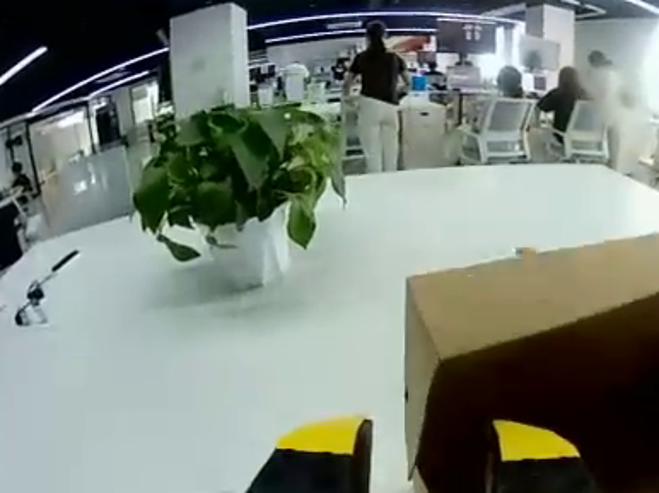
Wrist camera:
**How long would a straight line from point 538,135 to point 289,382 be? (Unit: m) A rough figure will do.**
3.3

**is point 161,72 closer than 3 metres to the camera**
no

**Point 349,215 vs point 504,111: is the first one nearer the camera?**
yes

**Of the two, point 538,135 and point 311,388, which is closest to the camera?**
point 311,388

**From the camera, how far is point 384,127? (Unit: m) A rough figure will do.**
2.7

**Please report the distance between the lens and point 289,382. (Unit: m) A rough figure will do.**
0.4

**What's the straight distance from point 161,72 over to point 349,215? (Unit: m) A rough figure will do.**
5.7

